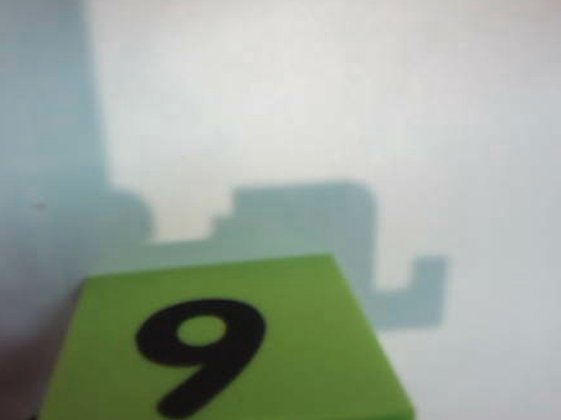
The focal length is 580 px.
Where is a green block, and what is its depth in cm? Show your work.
Pixel: (225, 389)
Edges: (50, 385), (398, 385)
Span in the image = 398 - 50 = 348 px
Actual span: about 5.0 cm
Depth = focal length * actual span / span in the image = 580 * 5.0 / 348 = 8.3 cm
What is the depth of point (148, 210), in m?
0.114
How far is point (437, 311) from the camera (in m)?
0.133
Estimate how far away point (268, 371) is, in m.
0.086
